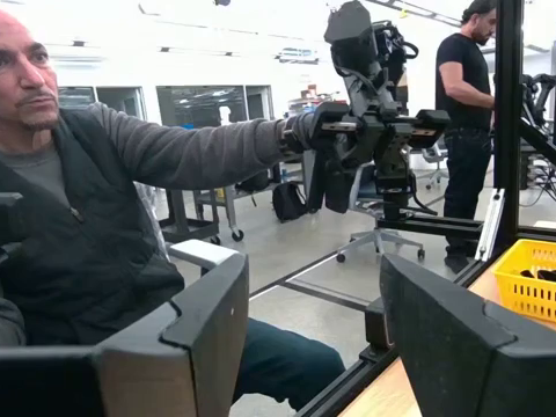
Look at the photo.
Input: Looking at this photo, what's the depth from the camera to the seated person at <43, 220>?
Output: 58.9 centimeters
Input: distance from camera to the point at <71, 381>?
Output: 3.4 centimeters
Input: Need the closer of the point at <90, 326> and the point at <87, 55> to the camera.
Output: the point at <90, 326>
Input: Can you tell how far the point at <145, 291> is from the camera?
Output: 68.3 centimeters
